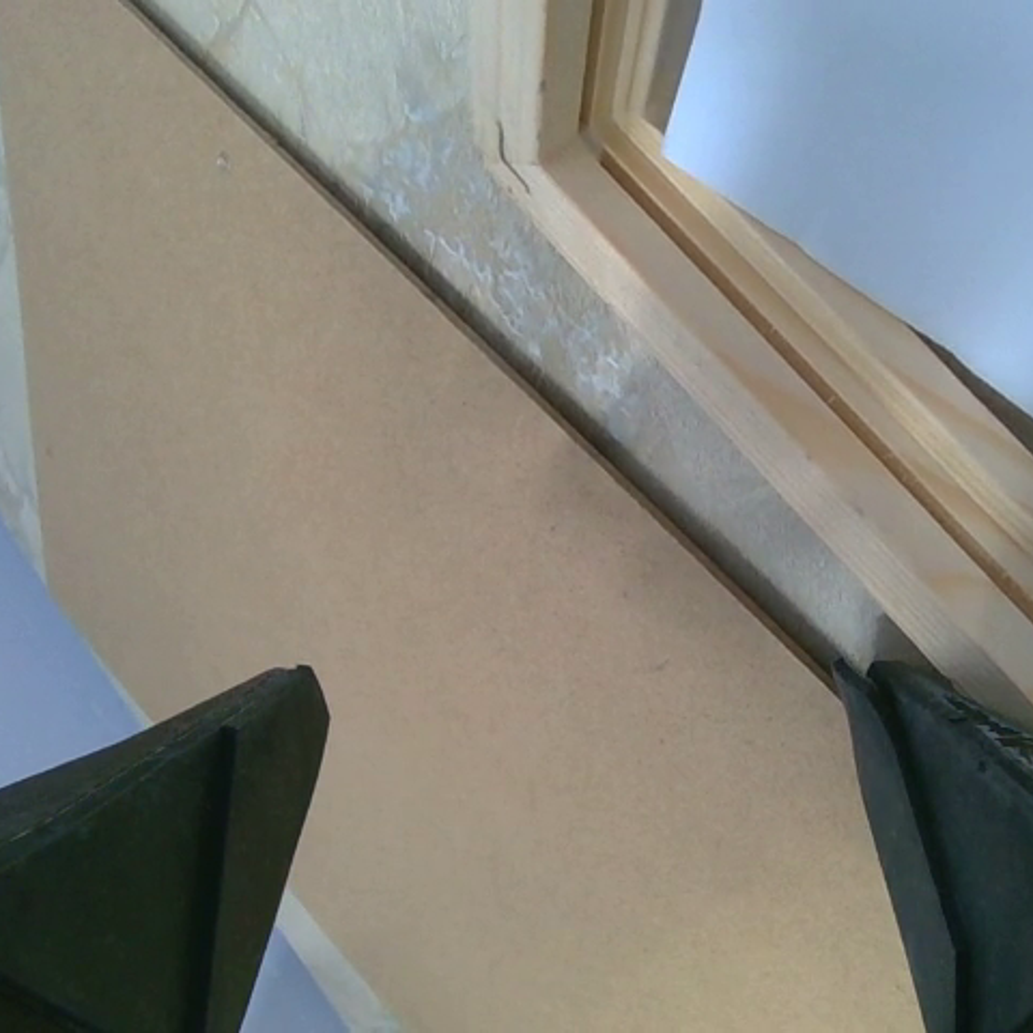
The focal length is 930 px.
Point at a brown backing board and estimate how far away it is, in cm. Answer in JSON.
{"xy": [584, 859], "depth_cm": 23.1}
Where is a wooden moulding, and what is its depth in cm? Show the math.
Pixel: (1003, 579)
Endpoints: (829, 544), (984, 407)
Size in pixels = √((984 - 829)² + (544 - 407)²) = 207 px
Physical size ≈ 2.7 cm
Distance from the camera = focal length · physical size / size in pixels = 930 · 2.7 / 207 = 12.1 cm
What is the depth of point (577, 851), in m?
0.23
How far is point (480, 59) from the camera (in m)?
0.14
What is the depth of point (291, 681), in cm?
13.5
